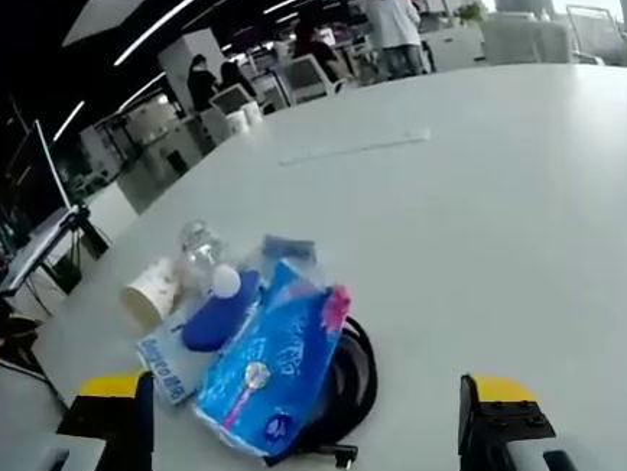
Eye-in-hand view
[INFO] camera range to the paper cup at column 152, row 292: 30.0 centimetres
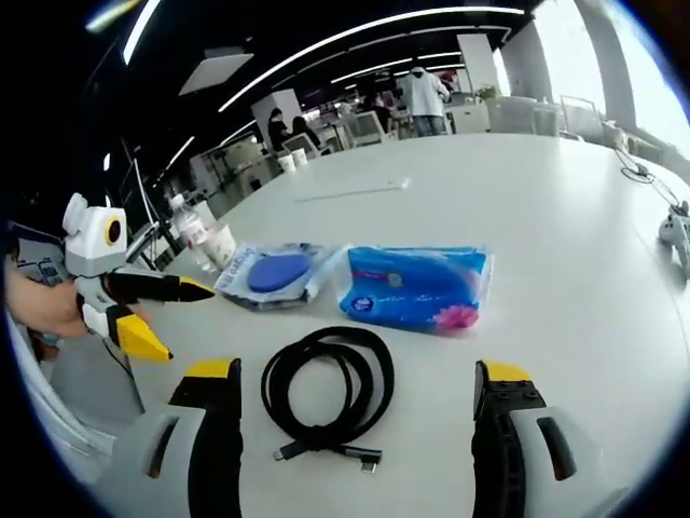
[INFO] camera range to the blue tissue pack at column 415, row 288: 20.6 centimetres
